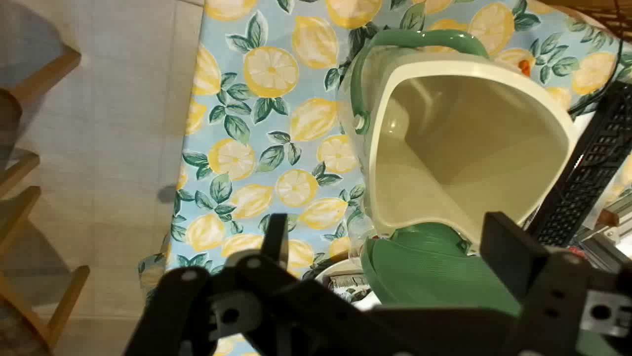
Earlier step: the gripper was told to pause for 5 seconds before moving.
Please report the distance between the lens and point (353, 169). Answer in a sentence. The depth of point (353, 169) is 24.7 inches.
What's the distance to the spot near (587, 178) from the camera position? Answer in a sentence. From the viewpoint of this photo, the spot near (587, 178) is 28.3 inches away.
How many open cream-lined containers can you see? I can see one open cream-lined container.
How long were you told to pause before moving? I was told to pause for 5 seconds.
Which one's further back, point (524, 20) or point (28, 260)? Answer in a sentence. Of point (524, 20) and point (28, 260), the more remote from the camera is point (28, 260).
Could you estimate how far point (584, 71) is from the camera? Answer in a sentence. In this image, the depth of point (584, 71) is roughly 23.7 inches.
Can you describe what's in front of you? I'm looking at a table covered with a lemon-patterned cloth, with an open green and cream container on it. Black gripper parts are at the bottom of the view, and a tiled floor with some wooden furniture legs is on the left.
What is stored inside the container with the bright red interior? Its interior is cream, and it looks empty.
